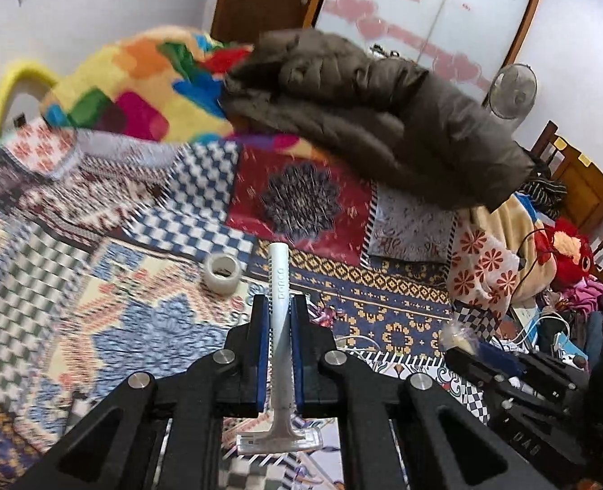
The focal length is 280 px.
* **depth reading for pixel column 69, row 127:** 14.3 inches
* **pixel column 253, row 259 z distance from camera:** 11.9 inches
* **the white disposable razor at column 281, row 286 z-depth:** 4.7 inches
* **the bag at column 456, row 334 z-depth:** 6.9 inches
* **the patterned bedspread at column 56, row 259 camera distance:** 8.6 inches
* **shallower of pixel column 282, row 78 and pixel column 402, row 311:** pixel column 402, row 311
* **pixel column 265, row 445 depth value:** 4.4 inches
